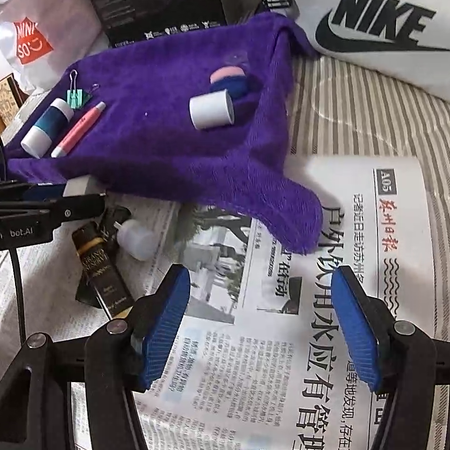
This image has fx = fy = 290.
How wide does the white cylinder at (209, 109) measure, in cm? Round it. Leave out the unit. 3
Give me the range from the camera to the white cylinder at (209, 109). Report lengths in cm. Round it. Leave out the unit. 22
